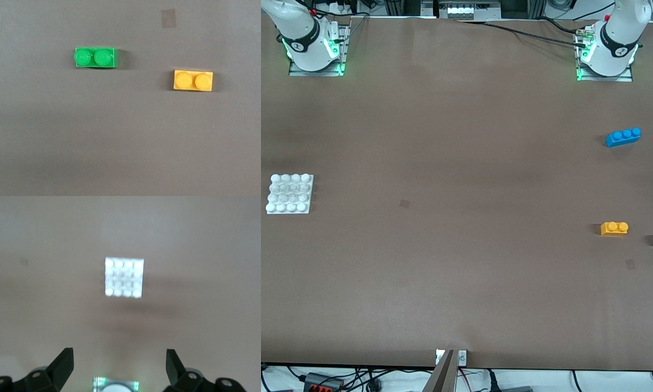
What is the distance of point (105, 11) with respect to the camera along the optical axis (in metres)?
0.564

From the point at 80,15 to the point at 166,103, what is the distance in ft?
0.686

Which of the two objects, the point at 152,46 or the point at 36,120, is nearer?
the point at 152,46

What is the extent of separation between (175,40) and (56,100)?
0.769 feet

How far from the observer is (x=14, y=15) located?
58.3 centimetres

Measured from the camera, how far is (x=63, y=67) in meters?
0.582

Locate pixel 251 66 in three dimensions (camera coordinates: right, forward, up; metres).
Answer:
(0.209, 0.542, 0.055)

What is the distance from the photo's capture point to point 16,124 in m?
0.603

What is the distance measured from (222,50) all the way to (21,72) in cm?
35.2

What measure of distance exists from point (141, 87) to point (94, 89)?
3.28 inches

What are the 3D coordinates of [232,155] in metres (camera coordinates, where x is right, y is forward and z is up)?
(0.186, 0.561, -0.105)

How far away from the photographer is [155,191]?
0.585 meters

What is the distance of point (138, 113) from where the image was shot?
57.5cm

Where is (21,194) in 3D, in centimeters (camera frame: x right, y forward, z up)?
(-20.5, 61.6, -18.4)

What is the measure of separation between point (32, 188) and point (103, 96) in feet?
0.732

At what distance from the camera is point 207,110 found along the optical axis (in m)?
0.559

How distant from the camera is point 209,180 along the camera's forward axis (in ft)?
1.872

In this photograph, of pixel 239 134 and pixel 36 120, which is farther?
pixel 36 120

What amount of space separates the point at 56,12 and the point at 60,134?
212 millimetres

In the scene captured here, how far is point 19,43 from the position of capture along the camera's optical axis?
58.7cm
